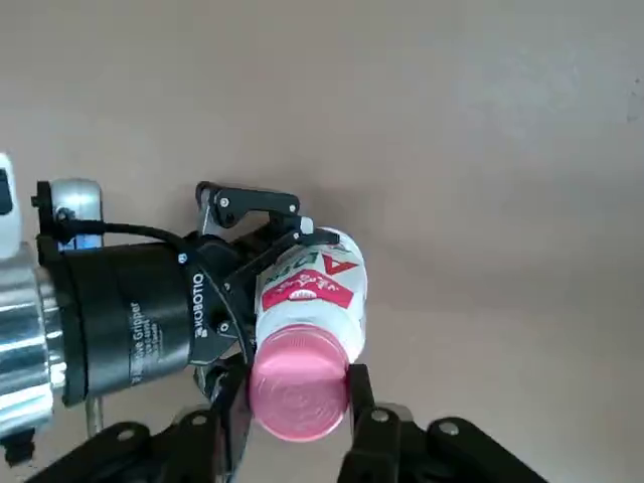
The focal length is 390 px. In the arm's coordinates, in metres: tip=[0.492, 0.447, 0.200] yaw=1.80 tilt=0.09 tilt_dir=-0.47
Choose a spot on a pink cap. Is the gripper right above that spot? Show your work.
Pink cap: pixel (299, 395)
Spot straight below the gripper: (302, 379)
Error right in the picture ~ 0.000 m
Error up in the picture ~ -0.001 m
Picture right, in the arm's axes = (cos(yaw), sin(yaw)) = (cos(1.80), sin(1.80)) = (-0.227, 0.974)
Picture up, in the arm's axes = (-sin(yaw), cos(yaw)) = (-0.974, -0.227)
Move = error right * picture right + error up * picture up = 0.000 * (-0.227, 0.974) + (-0.001) * (-0.974, -0.227) = (0.001, 0.000) m
Goal = tip + move = (0.492, 0.447) + (0.001, 0.000) = (0.493, 0.447) m
Length of the move = sqrt(0.001**2 + 0.000**2) = 0.001 m
Lined up (within 0.02 m)? 0.001 < 0.02, so yes
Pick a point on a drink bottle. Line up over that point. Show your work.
Drink bottle: pixel (313, 283)
Spot straight below the gripper: (302, 379)
Error right in the picture ~ 0.001 m
Error up in the picture ~ 0.026 m
Picture right, in the arm's axes = (cos(yaw), sin(yaw)) = (cos(1.80), sin(1.80)) = (-0.227, 0.974)
Picture up, in the arm's axes = (-sin(yaw), cos(yaw)) = (-0.974, -0.227)
Move = error right * picture right + error up * picture up = 0.001 * (-0.227, 0.974) + 0.026 * (-0.974, -0.227) = (-0.026, -0.005) m
Goal = tip + move = (0.492, 0.447) + (-0.026, -0.005) = (0.466, 0.442) m
Length of the move = sqrt((-0.026)**2 + (-0.005)**2) = 0.026 m
Lined up already (within 0.02 m)? 0.026 >= 0.02, so no
